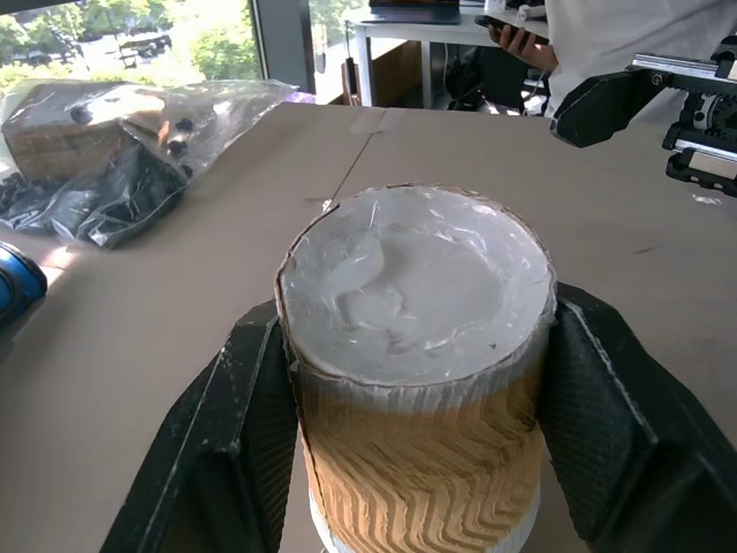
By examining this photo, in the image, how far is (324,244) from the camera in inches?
3.66

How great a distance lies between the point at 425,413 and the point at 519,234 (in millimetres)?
41

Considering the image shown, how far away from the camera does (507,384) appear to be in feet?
0.241

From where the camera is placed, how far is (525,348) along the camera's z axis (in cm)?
7.2

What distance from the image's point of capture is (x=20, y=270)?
328 mm

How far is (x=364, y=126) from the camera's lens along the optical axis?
575mm

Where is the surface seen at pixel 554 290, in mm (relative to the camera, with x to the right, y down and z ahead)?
(32, 2, 78)

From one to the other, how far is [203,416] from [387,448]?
3.1 centimetres

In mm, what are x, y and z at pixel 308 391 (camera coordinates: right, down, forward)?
(-11, 19, 77)

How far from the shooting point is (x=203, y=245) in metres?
0.388

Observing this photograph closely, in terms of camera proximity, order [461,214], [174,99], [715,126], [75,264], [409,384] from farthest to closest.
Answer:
[174,99] > [75,264] > [715,126] > [461,214] > [409,384]

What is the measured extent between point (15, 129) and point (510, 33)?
3.551 feet

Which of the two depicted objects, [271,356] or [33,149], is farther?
[33,149]

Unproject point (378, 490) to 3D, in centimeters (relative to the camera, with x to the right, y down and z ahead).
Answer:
(0.2, 4.0, 8.5)

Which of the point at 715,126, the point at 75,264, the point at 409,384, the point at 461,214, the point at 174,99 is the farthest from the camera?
the point at 174,99

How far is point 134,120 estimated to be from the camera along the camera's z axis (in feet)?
1.438

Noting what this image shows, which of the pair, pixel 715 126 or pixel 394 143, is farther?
pixel 394 143

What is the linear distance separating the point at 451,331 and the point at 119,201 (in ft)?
1.321

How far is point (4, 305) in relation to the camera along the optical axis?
0.314 m

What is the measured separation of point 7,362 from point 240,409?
321 millimetres

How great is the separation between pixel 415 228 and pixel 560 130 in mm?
134

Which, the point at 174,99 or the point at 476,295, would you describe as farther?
the point at 174,99

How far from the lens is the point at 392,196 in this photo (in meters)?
0.101
